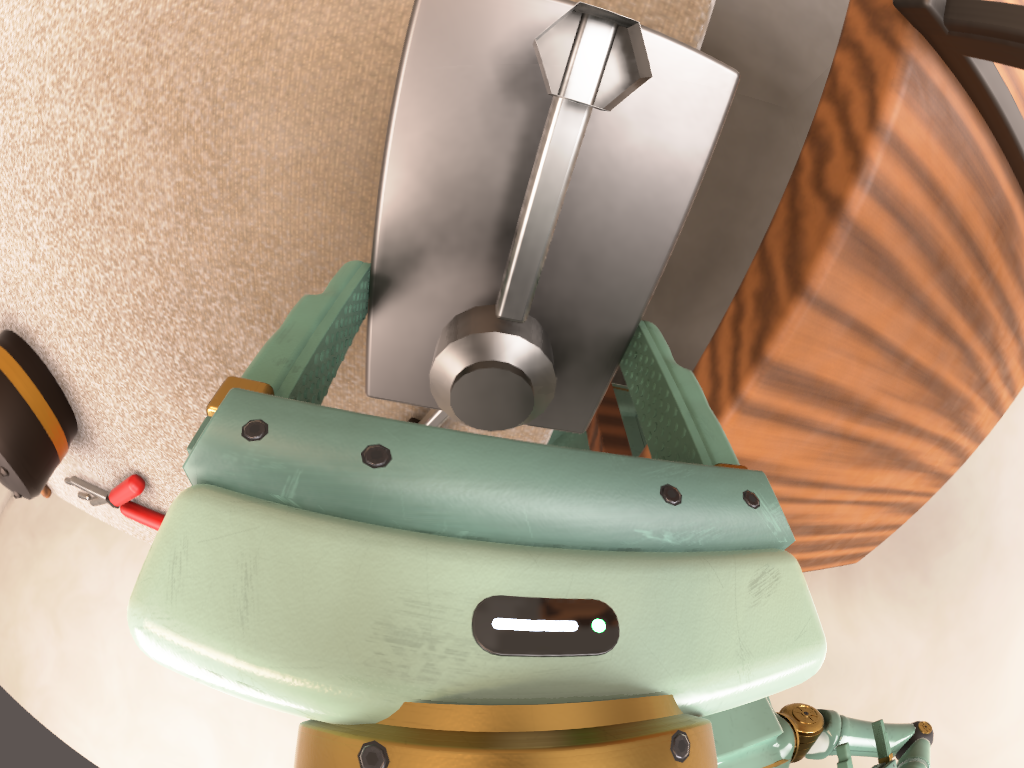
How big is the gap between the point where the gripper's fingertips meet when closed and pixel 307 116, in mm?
146

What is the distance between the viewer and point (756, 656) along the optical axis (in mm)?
43

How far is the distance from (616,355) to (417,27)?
0.13 metres

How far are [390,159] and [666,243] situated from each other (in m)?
0.09

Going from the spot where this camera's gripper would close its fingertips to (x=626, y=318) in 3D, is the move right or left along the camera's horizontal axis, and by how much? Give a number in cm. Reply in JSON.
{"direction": "right", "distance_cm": 4.5}

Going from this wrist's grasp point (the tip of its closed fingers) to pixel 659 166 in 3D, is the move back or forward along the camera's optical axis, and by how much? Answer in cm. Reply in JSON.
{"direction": "back", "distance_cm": 4.3}

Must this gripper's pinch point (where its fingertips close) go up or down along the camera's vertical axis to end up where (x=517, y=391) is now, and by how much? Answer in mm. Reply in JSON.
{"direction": "down", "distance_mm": 30}

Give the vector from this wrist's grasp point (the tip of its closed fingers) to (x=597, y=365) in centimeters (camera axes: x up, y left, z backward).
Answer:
(-2.0, -3.7, -0.7)

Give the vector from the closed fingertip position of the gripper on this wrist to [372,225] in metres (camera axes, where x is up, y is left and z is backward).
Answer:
(0.057, 0.071, -0.047)

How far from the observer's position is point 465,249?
126mm

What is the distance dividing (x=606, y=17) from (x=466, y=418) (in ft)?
0.42

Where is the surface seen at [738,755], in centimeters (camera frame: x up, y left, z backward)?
(-56.2, -34.3, -36.3)

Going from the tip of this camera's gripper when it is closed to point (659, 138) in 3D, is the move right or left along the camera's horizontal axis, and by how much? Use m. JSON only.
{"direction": "right", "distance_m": 0.048}

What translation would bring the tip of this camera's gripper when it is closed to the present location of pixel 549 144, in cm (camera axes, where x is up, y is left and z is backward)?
(3.3, -1.3, 6.0)

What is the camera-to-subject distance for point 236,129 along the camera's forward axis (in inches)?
6.03

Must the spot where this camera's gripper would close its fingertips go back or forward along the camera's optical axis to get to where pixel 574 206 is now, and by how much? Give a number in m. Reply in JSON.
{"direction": "back", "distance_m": 0.033}

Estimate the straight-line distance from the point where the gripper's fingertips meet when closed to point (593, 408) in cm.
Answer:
5.8

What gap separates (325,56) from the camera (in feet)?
0.45

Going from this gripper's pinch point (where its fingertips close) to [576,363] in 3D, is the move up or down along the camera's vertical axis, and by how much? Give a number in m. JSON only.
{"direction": "down", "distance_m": 0.019}

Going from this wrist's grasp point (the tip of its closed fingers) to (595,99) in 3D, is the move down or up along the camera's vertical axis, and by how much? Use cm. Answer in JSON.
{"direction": "up", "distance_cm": 4.4}
